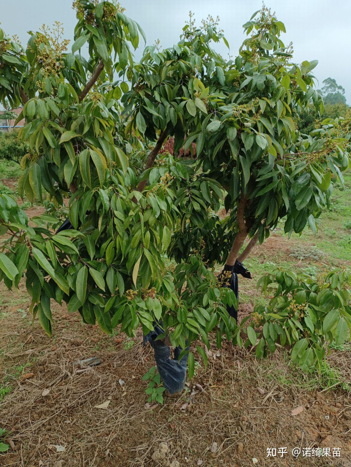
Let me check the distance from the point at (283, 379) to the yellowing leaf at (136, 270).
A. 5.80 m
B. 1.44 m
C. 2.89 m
B
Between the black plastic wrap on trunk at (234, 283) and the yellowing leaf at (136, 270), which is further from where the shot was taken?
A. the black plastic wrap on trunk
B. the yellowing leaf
A
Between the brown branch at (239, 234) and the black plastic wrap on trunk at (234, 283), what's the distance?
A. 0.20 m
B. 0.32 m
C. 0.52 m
B
